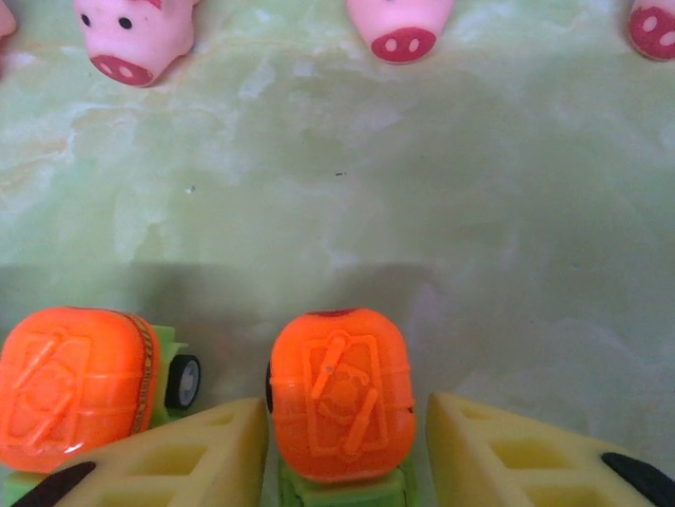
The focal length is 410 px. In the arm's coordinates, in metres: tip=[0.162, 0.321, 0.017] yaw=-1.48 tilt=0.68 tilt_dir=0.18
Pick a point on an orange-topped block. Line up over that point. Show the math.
Orange-topped block: pixel (343, 416)
Spot straight below the gripper: (348, 415)
Error right in the picture ≈ 0.000 m
Error up in the picture ≈ 0.003 m
Picture right, in the arm's axes = (cos(yaw), sin(yaw)) = (cos(-1.48), sin(-1.48)) = (0.091, -0.996)
Picture up, in the arm's axes = (-sin(yaw), cos(yaw)) = (0.996, 0.091)
Move = error right × picture right + error up × picture up = 0.000 × (0.091, -0.996) + 0.003 × (0.996, 0.091) = (0.003, 0.000) m
Target = tip + move = (0.162, 0.321) + (0.003, 0.000) = (0.165, 0.321) m
Length of the move = √(0.003² + 0.000²) = 0.003 m
Lined up before moving (within 0.02 m)? 0.003 < 0.02, so yes
